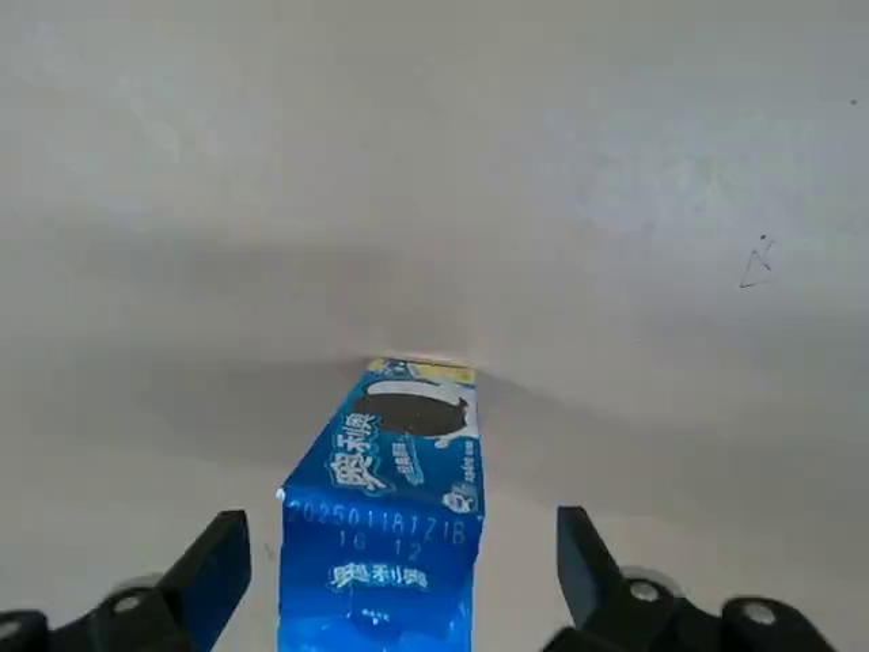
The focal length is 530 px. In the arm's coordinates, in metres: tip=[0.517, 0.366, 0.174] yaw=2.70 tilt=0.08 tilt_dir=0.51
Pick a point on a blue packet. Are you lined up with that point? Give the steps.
Blue packet: pixel (386, 516)
Going straight down, the gripper lands at: (408, 507)
Offset right in the image ≈ -0.006 m
Offset up in the image ≈ 0.001 m
Image right, in the arm's axes = (cos(yaw), sin(yaw)) = (cos(2.70), sin(2.70)) = (-0.904, 0.427)
Image up, in the arm's axes = (-sin(yaw), cos(yaw)) = (-0.427, -0.904)
Move = offset right · image right + offset up · image up = -0.006 · (-0.904, 0.427) + 0.001 · (-0.427, -0.904) = (0.005, -0.003) m
New position = tip + move = (0.517, 0.366) + (0.005, -0.003) = (0.522, 0.363) m
Distance to move = √(0.005² + (-0.003)²) = 0.006 m
Lined up (within 0.02 m)? 0.006 < 0.02, so yes
